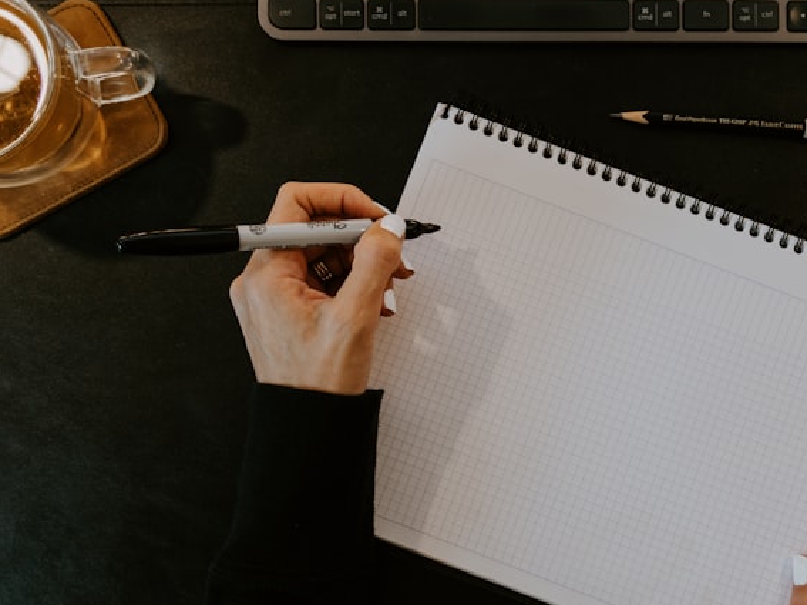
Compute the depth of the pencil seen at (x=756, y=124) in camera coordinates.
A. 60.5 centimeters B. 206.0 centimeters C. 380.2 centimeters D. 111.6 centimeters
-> A.
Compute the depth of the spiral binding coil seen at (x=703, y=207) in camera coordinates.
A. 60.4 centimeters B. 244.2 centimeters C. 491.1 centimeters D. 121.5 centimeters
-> A.
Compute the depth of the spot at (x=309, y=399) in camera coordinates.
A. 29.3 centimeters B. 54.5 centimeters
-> B.
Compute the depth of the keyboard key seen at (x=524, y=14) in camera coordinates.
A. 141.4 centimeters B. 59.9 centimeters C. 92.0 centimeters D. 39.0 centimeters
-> B.
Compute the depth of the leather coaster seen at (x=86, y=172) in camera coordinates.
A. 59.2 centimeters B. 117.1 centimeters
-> A.
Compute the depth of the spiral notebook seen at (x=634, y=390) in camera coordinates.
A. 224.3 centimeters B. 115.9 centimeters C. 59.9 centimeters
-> C.
